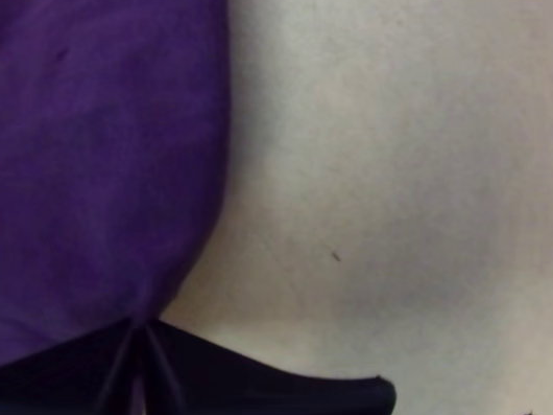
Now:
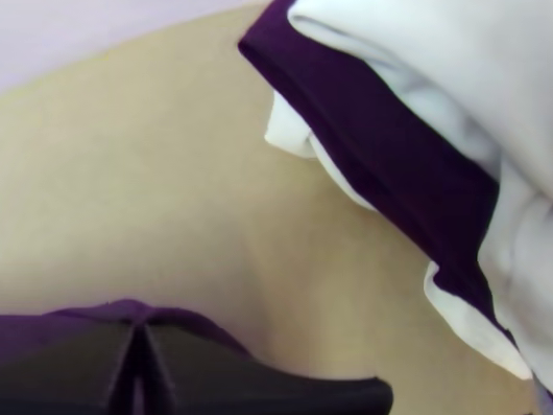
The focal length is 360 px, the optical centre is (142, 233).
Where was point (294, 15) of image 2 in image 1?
moved
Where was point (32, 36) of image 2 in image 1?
out of view
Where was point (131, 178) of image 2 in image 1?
out of view
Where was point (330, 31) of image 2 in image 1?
out of view
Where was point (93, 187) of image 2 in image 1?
out of view
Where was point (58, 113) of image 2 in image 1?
out of view
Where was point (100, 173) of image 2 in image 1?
out of view
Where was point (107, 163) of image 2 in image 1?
out of view
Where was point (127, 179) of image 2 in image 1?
out of view
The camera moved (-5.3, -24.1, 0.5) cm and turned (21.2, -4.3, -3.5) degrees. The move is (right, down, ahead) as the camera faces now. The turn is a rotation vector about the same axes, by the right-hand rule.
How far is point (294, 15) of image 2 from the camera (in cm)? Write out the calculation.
Match in image 1: it moved, so can't triangulate
Estimated depth ≈ 7.4 cm
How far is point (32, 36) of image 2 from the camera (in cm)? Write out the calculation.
Match in image 1: out of view, so can't triangulate
Estimated depth ≈ 32.4 cm
